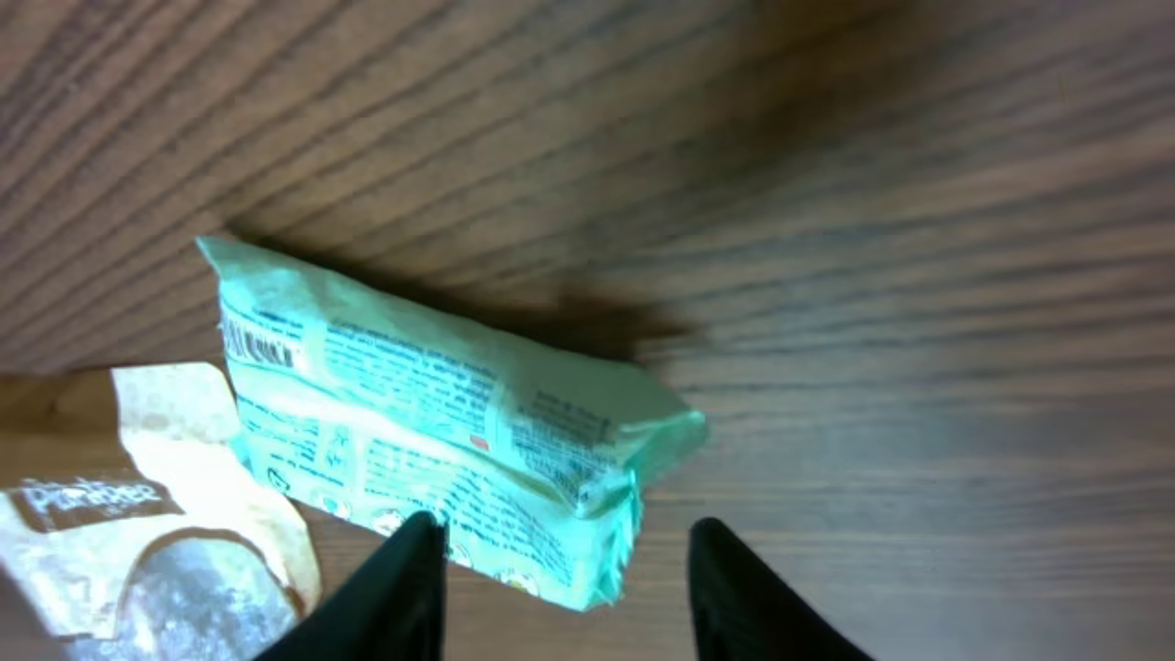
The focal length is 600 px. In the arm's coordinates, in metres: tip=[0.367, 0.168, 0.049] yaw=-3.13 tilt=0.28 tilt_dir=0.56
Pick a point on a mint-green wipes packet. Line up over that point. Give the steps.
Mint-green wipes packet: at (417, 412)
Where the gripper would land: (616, 430)
Error right in the image ≈ -0.047 m
Error up in the image ≈ -0.009 m, after correcting for the viewing angle (in raw pixels, the point is above the landing spot)
Image right, in the arm's axes = (cos(yaw), sin(yaw)) = (cos(-3.13), sin(-3.13)) = (-1.000, -0.012)
Image up, in the arm's axes = (-sin(yaw), cos(yaw)) = (0.012, -1.000)
Move = error right × image right + error up × image up = -0.047 × (-1.000, -0.012) + (-0.009) × (0.012, -1.000) = (0.047, 0.010) m
New position = tip + move = (0.367, 0.168) + (0.047, 0.010) = (0.414, 0.178) m
Distance to move = √(0.047² + 0.010²) = 0.048 m
Lined up before the move (within 0.02 m)? 0.048 ≥ 0.02, so no
